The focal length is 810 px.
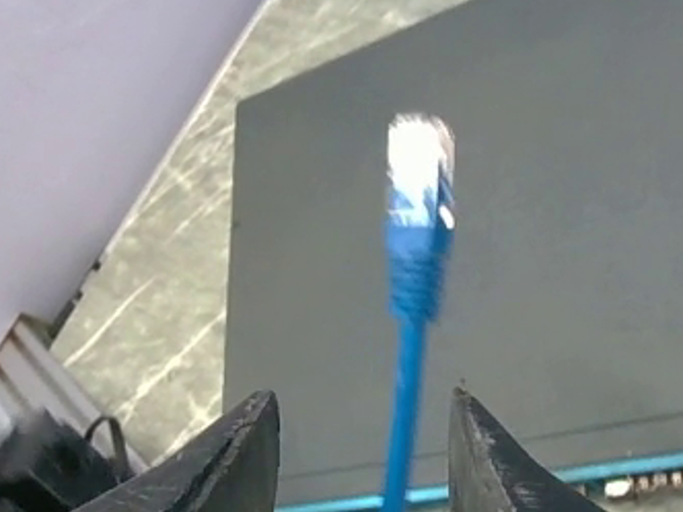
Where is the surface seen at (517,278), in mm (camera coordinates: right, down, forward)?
(88, 11, 402)

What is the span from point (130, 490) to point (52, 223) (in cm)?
63.4

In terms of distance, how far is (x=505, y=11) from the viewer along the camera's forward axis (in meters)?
0.471

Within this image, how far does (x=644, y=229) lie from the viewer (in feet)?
1.222

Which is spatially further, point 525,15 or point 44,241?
point 44,241

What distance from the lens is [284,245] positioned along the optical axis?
0.502 metres

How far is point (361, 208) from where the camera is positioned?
1.569 ft

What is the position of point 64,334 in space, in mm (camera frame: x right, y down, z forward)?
(-225, 64, 670)

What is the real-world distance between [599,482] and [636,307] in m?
0.081

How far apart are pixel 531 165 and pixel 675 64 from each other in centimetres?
8.5

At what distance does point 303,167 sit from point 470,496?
425mm

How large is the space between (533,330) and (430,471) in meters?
0.085

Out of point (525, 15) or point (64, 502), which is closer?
point (64, 502)

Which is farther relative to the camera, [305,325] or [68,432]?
[305,325]

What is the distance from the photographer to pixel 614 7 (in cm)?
42.9

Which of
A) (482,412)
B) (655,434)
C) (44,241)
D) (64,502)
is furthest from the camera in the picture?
(44,241)

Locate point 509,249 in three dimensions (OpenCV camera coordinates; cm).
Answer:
(8.6, -0.3, 41.1)

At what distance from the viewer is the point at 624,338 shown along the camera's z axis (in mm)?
359

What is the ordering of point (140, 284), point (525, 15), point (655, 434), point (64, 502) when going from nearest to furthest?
point (64, 502) → point (655, 434) → point (525, 15) → point (140, 284)

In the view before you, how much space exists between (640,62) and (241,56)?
1.178 ft

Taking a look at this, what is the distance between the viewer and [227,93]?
0.665 meters

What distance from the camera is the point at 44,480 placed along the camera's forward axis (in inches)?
7.46

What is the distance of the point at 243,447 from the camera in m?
0.114
